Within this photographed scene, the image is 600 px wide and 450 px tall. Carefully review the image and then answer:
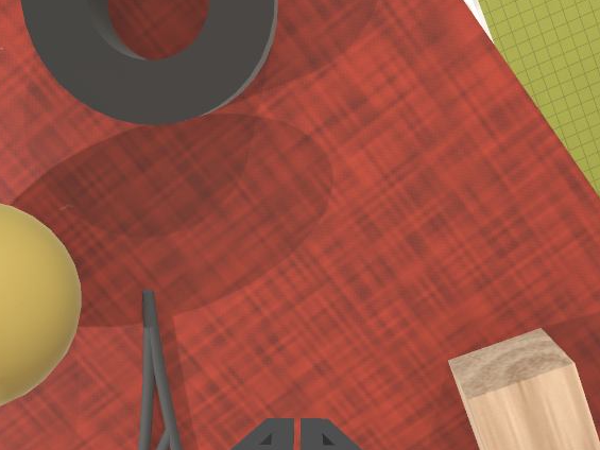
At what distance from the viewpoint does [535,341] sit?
0.666 ft

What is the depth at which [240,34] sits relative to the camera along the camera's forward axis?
0.173 meters

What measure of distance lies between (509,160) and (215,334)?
0.349 feet

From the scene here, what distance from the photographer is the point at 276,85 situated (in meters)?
0.195

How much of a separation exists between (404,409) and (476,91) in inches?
4.08

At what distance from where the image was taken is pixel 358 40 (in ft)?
0.630

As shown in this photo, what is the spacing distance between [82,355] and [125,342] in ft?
0.048

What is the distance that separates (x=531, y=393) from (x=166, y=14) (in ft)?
0.492

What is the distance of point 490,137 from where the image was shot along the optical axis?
19.7 centimetres

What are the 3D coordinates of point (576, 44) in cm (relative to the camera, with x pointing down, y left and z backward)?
(-29.1, -44.4, -105.0)

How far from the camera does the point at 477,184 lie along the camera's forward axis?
200 mm

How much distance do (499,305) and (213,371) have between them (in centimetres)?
9.4

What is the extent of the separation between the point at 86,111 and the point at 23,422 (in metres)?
0.104

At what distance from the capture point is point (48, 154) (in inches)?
7.86

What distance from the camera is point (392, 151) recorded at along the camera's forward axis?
199 millimetres

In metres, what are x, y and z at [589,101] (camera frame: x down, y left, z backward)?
(-0.202, -0.474, -1.068)

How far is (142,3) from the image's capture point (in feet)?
0.625

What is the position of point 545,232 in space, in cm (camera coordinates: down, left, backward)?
(0.2, -7.6, -20.3)
